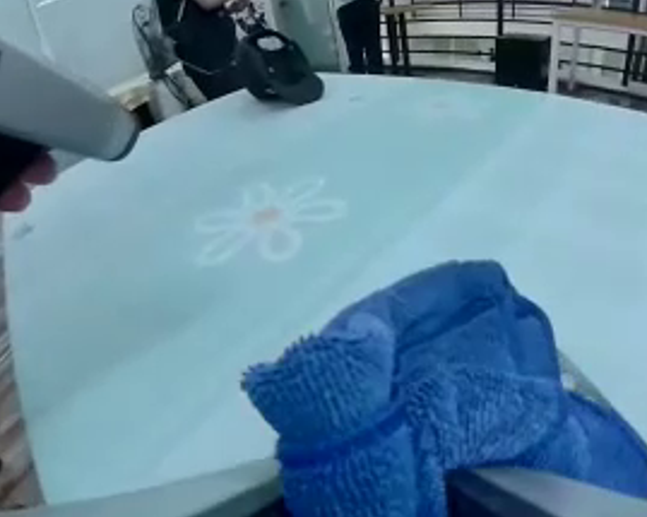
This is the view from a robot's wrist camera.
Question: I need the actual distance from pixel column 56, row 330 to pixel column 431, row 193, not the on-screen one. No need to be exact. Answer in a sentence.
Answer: The estimated distance from pixel column 431, row 193 to pixel column 56, row 330 is 37 cm.

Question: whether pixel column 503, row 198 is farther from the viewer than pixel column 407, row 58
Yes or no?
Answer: No

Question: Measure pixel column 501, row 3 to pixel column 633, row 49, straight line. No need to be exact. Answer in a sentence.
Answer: The direct distance between pixel column 501, row 3 and pixel column 633, row 49 works out to 130 cm.

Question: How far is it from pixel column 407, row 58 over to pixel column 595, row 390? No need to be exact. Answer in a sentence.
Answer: A straight line from pixel column 407, row 58 to pixel column 595, row 390 would be 389 cm long.

